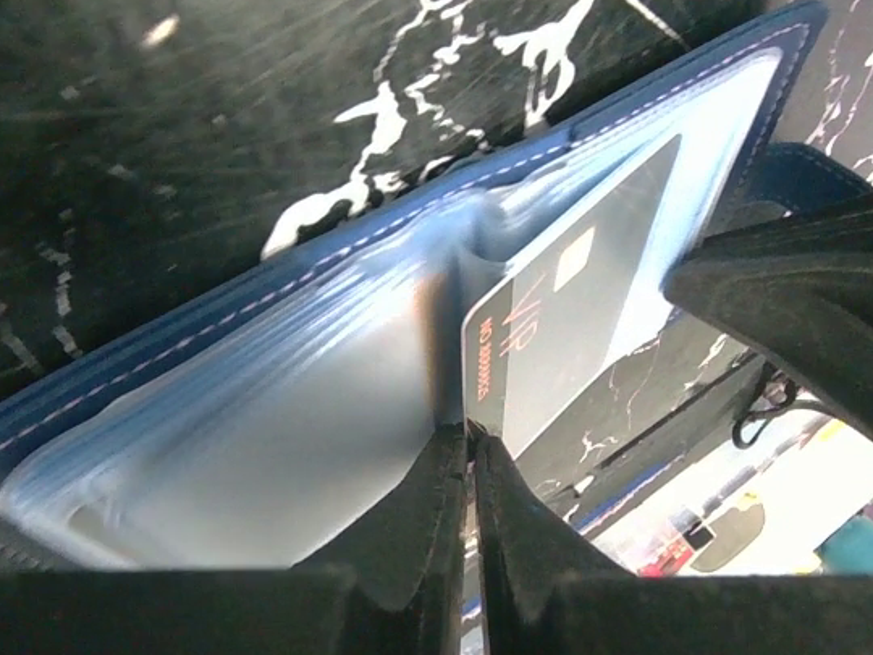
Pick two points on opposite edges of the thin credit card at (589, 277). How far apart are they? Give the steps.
Real size ~ 5.8 cm
Opposite edges: (468, 418), (663, 193)
Apparent size = sqrt((663 - 468)**2 + (418 - 193)**2) = 298 px
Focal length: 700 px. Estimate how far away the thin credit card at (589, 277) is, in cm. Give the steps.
Depth = focal length * real size / apparent size = 700 * 5.8 / 298 = 13.6 cm
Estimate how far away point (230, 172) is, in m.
0.08
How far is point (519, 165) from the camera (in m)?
0.10
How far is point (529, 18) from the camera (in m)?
0.09
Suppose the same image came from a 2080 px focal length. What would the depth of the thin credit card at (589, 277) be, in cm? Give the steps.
Depth = focal length * real size / apparent size = 2080 * 5.8 / 298 = 40.5 cm
